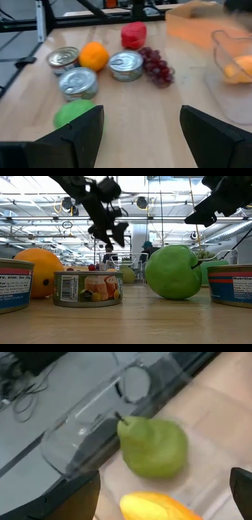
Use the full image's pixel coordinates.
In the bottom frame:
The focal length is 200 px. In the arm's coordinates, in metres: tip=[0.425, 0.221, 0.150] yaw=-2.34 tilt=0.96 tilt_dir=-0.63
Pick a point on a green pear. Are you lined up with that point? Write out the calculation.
Green pear: pixel (153, 447)
Spot straight below the gripper: (176, 516)
Offset right in the picture ≈ -0.017 m
Offset up in the picture ≈ 0.068 m
Picture right, in the arm's axes = (cos(yaw), sin(yaw)) = (cos(-2.34), sin(-2.34)) = (-0.696, -0.718)
Picture up, in the arm's axes = (-sin(yaw), cos(yaw)) = (0.718, -0.696)
Move = offset right × picture right + offset up × picture up = -0.017 × (-0.696, -0.718) + 0.068 × (0.718, -0.696) = (0.061, -0.035) m
New position = tip + move = (0.425, 0.221) + (0.061, -0.035) = (0.486, 0.186) m
Distance to move = √(0.061² + (-0.035)²) = 0.070 m
Lined up (within 0.02 m)? 0.070 ≥ 0.02, so no
